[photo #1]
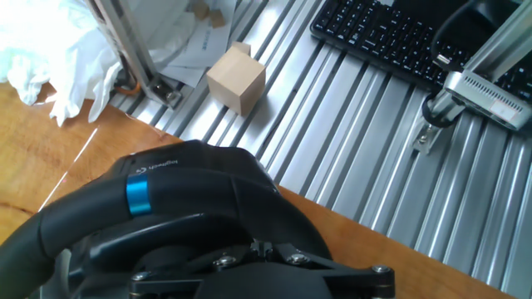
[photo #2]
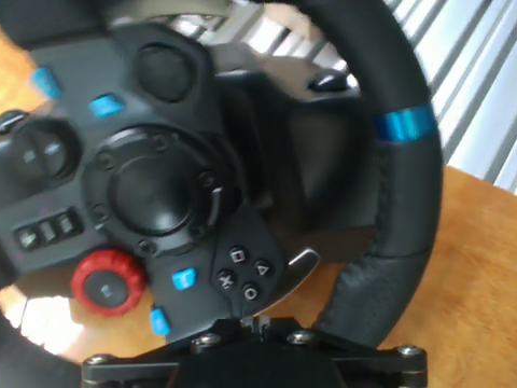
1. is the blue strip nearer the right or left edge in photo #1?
Left
